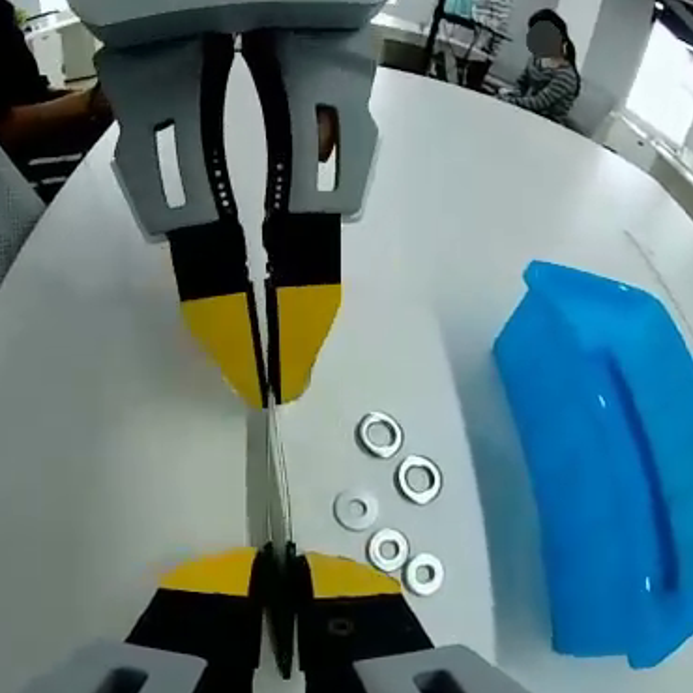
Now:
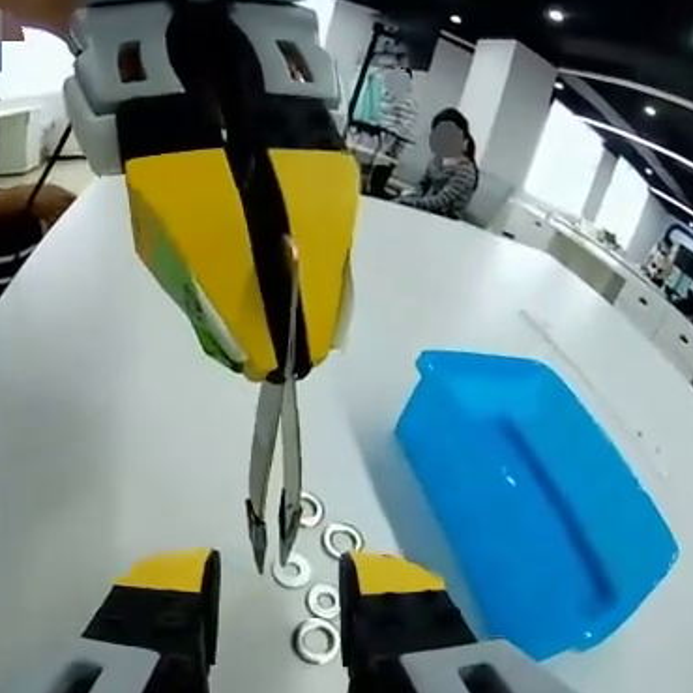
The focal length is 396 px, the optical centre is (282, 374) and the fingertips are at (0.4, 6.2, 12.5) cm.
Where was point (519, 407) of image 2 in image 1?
[625, 341]
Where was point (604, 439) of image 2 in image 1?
out of view
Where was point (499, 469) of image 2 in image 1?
[597, 411]
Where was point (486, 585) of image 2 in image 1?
[564, 555]
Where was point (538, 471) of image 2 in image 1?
[635, 422]
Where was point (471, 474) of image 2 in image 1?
[567, 414]
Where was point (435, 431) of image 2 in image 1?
[535, 357]
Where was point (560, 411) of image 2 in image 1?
[666, 353]
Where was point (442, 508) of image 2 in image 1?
[532, 450]
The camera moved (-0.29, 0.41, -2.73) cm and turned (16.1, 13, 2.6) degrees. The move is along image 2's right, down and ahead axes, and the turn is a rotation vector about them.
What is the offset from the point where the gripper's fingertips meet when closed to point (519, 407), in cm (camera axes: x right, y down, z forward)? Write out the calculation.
In image 1: (625, 341)
Lens distortion: too large to triangulate
Estimated depth ≈ 24.2 cm
Right of the camera ≈ 16.7 cm
Down from the camera ≈ 2.3 cm
From the fingertips = (right, down, depth) − fingertips = (16.7, 2.3, 24.2) − (0.4, 6.2, 12.5) = (16.3, -3.9, 11.7) cm
Would the fingertips close on that exact spot? no
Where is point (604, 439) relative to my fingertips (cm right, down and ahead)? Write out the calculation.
In image 1: out of view, so can't triangulate
Estimated depth ≈ 18.0 cm
Right of the camera ≈ 19.6 cm
Down from the camera ≈ 3.9 cm
From the fingertips = (right, down, depth) − fingertips = (19.6, 3.9, 18.0) − (0.4, 6.2, 12.5) = (19.2, -2.3, 5.5) cm
Would the fingertips close on that exact spot? no
